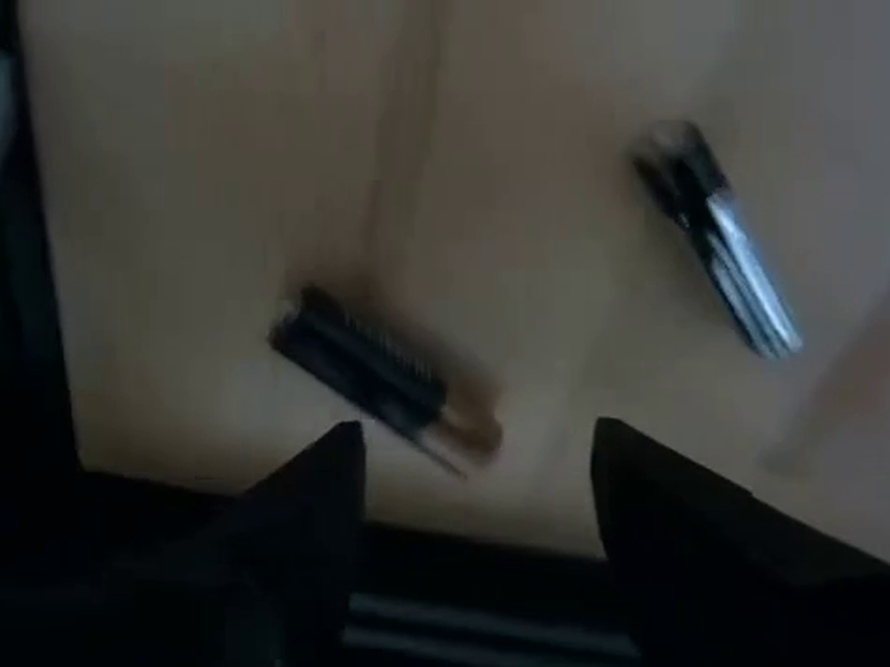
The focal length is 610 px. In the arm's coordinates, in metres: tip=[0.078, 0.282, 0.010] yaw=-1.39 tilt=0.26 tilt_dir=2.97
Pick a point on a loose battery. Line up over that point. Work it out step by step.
Loose battery: pixel (383, 381)
Where the gripper would land: (470, 397)
Error right in the image ≈ -0.017 m
Error up in the image ≈ 0.005 m
Image right, in the arm's axes = (cos(yaw), sin(yaw)) = (cos(-1.39), sin(-1.39)) = (0.180, -0.984)
Image up, in the arm's axes = (-sin(yaw), cos(yaw)) = (0.984, 0.180)
Move = error right × image right + error up × image up = -0.017 × (0.180, -0.984) + 0.005 × (0.984, 0.180) = (0.002, 0.018) m
New position = tip + move = (0.078, 0.282) + (0.002, 0.018) = (0.080, 0.300) m
Distance to move = √(0.002² + 0.018²) = 0.018 m
Already lined up (within 0.02 m)? 0.018 < 0.02, so yes
